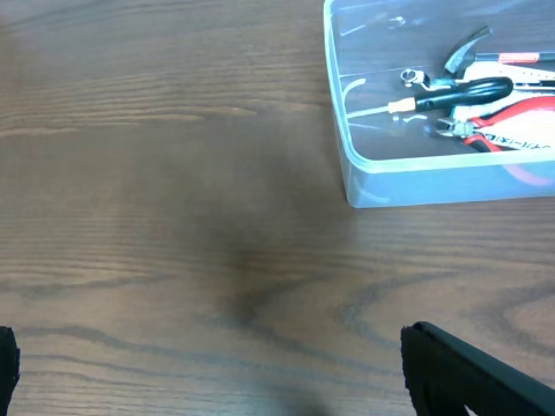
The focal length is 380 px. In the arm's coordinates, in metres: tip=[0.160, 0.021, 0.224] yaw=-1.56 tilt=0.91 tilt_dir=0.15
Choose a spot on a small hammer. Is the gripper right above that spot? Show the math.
Small hammer: pixel (466, 46)
Where the gripper would land: (272, 372)
Offset right in the image ≈ 0.194 m
Offset up in the image ≈ 0.271 m
Image right, in the arm's axes = (cos(yaw), sin(yaw)) = (cos(-1.56), sin(-1.56)) = (0.011, -1.000)
Image up, in the arm's axes = (-sin(yaw), cos(yaw)) = (1.000, 0.011)
Move = offset right × image right + offset up × image up = 0.194 × (0.011, -1.000) + 0.271 × (1.000, 0.011) = (0.273, -0.191) m
New position = tip + move = (0.160, 0.021) + (0.273, -0.191) = (0.433, -0.170) m
Distance to move = √(0.273² + (-0.191)²) = 0.333 m
Lined up (within 0.02 m)? 0.333 ≥ 0.02, so no
